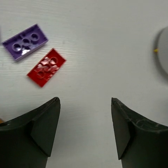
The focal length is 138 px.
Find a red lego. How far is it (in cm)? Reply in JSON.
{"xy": [46, 67], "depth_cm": 23.1}
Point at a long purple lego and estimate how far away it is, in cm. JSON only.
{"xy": [24, 42], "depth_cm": 21.9}
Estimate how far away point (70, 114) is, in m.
0.271
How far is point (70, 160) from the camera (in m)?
0.273
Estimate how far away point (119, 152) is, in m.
0.106
